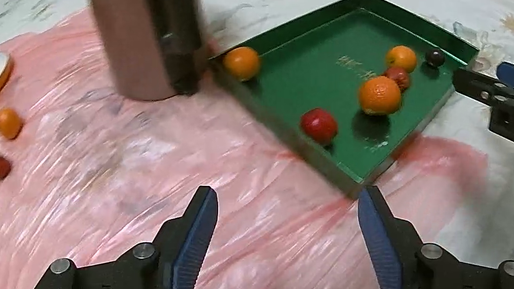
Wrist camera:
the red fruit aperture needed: 0.03 m
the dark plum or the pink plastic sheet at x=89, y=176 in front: The pink plastic sheet
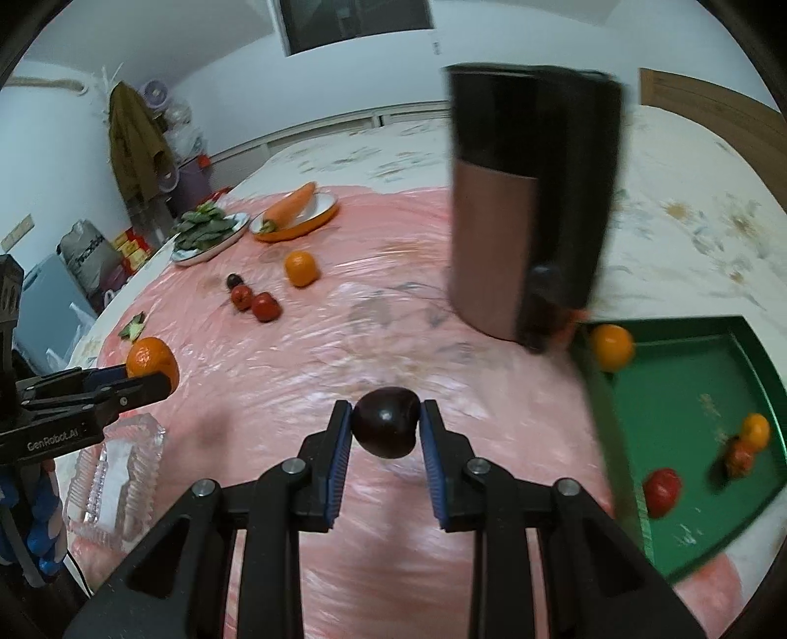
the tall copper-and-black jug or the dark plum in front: The dark plum
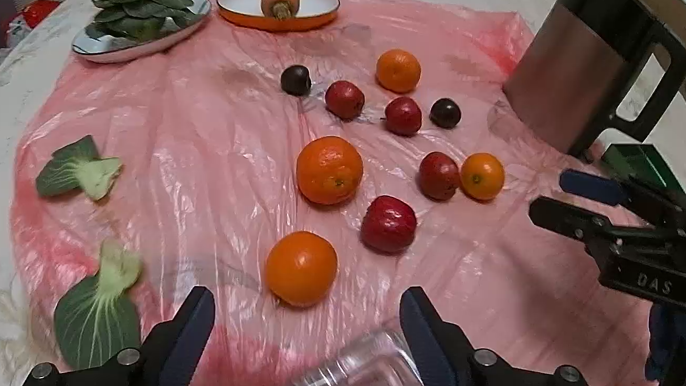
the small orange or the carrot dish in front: The small orange
